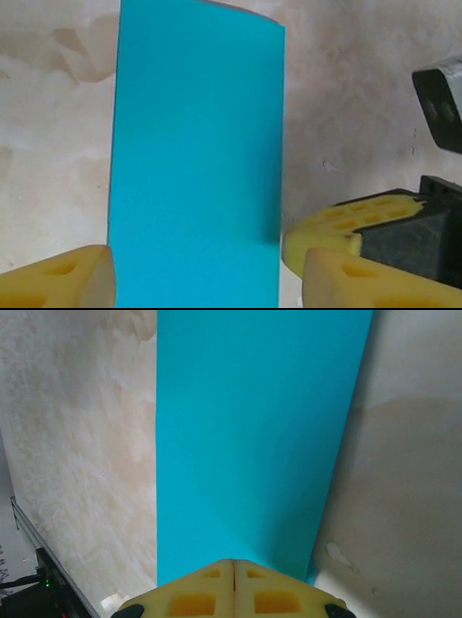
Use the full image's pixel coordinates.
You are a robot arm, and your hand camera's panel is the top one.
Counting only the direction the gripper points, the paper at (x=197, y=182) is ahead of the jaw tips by 4.0 in.
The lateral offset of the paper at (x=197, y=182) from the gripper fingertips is 0.2 in left.
